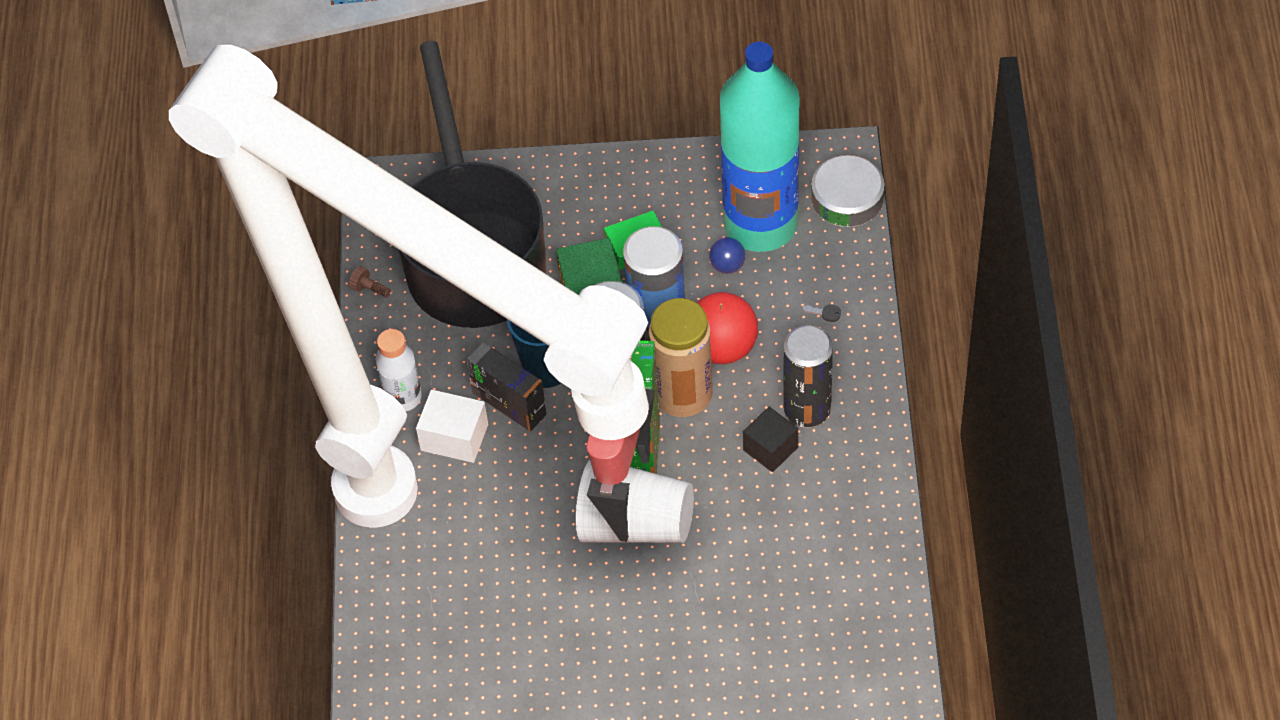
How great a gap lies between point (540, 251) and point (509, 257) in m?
0.611

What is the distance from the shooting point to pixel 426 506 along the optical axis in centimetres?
302.3

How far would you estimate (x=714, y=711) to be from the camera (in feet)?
9.421

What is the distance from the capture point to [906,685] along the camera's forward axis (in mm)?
2878

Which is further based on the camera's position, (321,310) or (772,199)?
(772,199)

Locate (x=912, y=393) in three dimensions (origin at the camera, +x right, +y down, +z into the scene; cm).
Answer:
(39.4, 4.8, 395.3)

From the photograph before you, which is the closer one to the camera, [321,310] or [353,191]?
[353,191]

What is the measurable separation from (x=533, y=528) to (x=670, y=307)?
0.287m

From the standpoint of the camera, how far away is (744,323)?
10.031 ft

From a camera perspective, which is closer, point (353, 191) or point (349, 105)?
point (353, 191)

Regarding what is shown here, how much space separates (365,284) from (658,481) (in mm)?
573

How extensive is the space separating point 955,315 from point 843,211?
88.3 cm

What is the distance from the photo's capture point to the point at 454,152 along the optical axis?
3167 mm

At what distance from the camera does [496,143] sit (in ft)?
13.891

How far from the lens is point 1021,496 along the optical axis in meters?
3.246

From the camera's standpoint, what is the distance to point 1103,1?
14.228 ft

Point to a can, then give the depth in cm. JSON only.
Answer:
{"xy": [847, 190], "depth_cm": 319.0}

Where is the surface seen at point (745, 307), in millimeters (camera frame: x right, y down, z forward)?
(118, -59, 3069)
